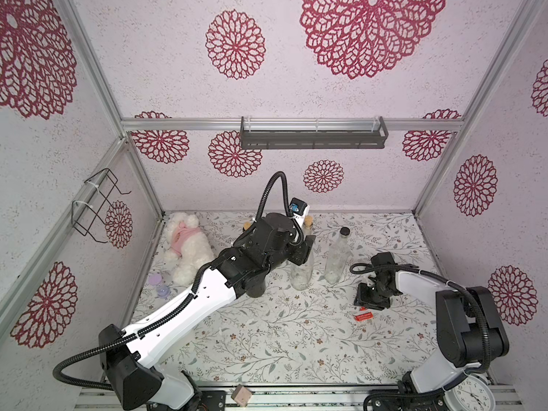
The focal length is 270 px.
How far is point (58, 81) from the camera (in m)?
0.695
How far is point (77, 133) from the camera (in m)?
0.767
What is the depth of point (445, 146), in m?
1.033
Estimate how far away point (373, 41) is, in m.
0.776
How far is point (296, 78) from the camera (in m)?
0.849
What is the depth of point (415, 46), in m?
0.786
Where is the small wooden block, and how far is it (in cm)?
(242, 395), 75.4 cm
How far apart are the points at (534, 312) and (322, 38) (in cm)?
94.3
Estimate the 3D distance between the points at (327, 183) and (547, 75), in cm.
69.8
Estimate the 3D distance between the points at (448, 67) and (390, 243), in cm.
62.3
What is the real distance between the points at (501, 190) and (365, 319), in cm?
57.6
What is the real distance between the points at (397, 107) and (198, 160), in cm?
74.9
